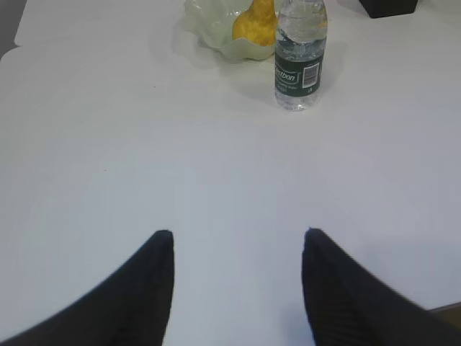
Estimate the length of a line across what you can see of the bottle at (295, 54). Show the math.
Physical size ≈ 5.6 cm
Edge pixels: (275, 54), (323, 55)
Size in pixels = sqrt((323 - 275)^2 + (55 - 54)^2) = 48 px
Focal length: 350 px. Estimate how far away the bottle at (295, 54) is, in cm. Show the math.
Depth = focal length * physical size / size in pixels = 350 * 5.6 / 48 = 40.8 cm
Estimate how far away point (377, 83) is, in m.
0.498
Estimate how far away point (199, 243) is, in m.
0.370
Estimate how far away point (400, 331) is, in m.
0.065
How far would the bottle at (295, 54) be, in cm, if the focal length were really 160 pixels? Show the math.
Depth = focal length * physical size / size in pixels = 160 * 5.6 / 48 = 18.7 cm
